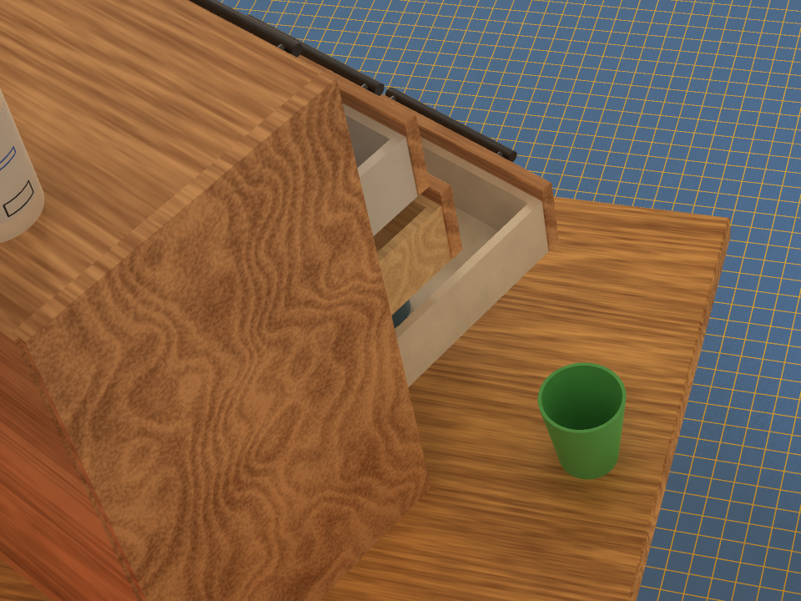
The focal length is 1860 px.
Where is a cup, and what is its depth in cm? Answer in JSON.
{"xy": [582, 409], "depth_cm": 155.4}
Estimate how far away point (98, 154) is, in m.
1.20
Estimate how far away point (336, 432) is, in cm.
140.9
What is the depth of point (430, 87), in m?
2.95
